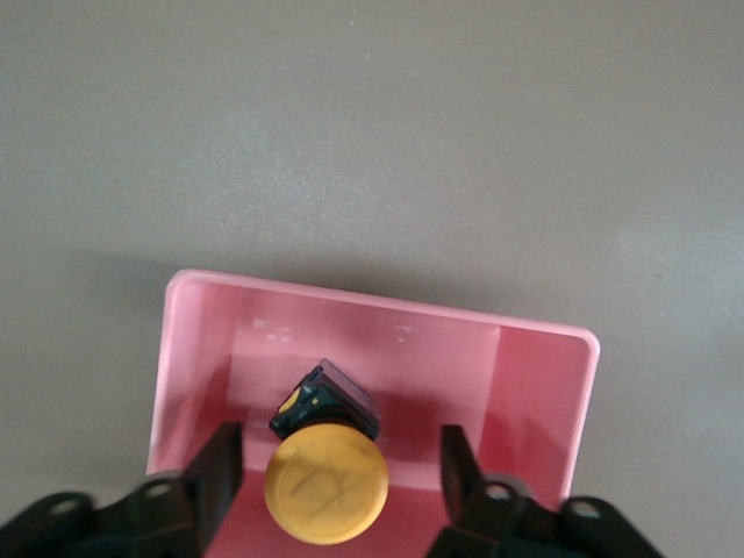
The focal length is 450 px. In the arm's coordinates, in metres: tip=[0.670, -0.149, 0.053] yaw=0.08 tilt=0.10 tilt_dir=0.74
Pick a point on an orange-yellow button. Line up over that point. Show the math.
Orange-yellow button: at (326, 479)
Spot straight below the gripper: (345, 444)
Gap right in the image ~ -0.007 m
Gap up in the image ~ 0.000 m
Image right, in the arm's axes = (cos(yaw), sin(yaw)) = (cos(0.08), sin(0.08)) = (0.997, 0.080)
Image up, in the arm's axes = (-sin(yaw), cos(yaw)) = (-0.080, 0.997)
Move = gap right * image right + gap up * image up = -0.007 * (0.997, 0.080) + 0.000 * (-0.080, 0.997) = (-0.007, -0.001) m
New position = tip + move = (0.670, -0.149) + (-0.007, -0.001) = (0.663, -0.150) m
Length of the move = sqrt((-0.007)**2 + (-0.001)**2) = 0.007 m
Lined up before the move (within 0.02 m)? 0.007 < 0.02, so yes
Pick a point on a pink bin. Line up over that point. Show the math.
Pink bin: at (542, 396)
Spot straight below the gripper: (345, 444)
Gap right in the image ~ 0.080 m
Gap up in the image ~ 0.011 m
Image right, in the arm's axes = (cos(yaw), sin(yaw)) = (cos(0.08), sin(0.08)) = (0.997, 0.080)
Image up, in the arm's axes = (-sin(yaw), cos(yaw)) = (-0.080, 0.997)
Move = gap right * image right + gap up * image up = 0.080 * (0.997, 0.080) + 0.011 * (-0.080, 0.997) = (0.079, 0.017) m
New position = tip + move = (0.670, -0.149) + (0.079, 0.017) = (0.749, -0.132) m
Length of the move = sqrt(0.079**2 + 0.017**2) = 0.081 m
Lined up before the move (within 0.02 m)? 0.081 >= 0.02, so no
